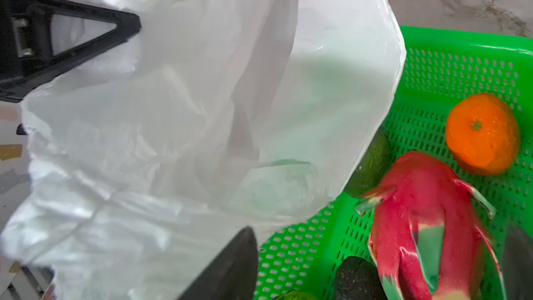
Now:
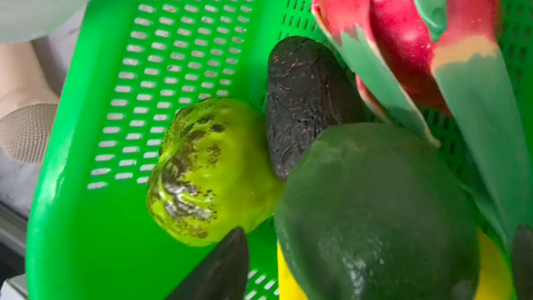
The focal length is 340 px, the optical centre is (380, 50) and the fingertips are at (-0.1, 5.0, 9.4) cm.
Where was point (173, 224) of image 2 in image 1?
out of view
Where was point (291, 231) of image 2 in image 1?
out of view
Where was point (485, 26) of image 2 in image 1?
[463, 284]
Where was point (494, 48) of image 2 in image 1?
out of view
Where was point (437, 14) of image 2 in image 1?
[433, 279]
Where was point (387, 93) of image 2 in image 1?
out of view
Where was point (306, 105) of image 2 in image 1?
out of view
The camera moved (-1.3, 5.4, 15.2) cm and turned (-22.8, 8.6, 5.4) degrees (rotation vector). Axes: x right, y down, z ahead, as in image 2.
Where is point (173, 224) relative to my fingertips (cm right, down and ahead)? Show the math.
Match in image 1: out of view, so can't triangulate
Estimated depth ≈ 16.3 cm
Right of the camera ≈ -10.0 cm
Down from the camera ≈ 7.8 cm
From the fingertips = (right, down, depth) - fingertips = (-10.0, 7.8, 16.3) - (-0.1, 5.0, 9.4) = (-9.9, 2.8, 6.9) cm
Between the fingers? no
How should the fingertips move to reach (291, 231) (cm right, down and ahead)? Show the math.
Match in image 1: out of view, so can't triangulate
Estimated depth ≈ 10.7 cm
Right of the camera ≈ -2.8 cm
Down from the camera ≈ 5.3 cm
From the fingertips = (right, down, depth) - fingertips = (-2.8, 5.3, 10.7) - (-0.1, 5.0, 9.4) = (-2.7, 0.3, 1.3) cm
Between the fingers? maybe
